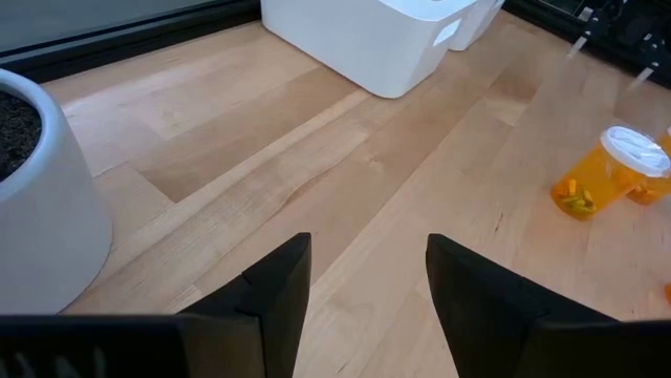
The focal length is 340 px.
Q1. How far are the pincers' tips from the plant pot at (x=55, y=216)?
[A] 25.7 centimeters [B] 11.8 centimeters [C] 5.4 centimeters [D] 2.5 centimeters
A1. [B] 11.8 centimeters

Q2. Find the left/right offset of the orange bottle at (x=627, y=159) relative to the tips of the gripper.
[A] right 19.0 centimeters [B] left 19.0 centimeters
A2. [A] right 19.0 centimeters

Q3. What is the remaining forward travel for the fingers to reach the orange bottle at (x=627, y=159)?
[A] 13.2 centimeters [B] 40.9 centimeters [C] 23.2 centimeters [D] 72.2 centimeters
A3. [A] 13.2 centimeters

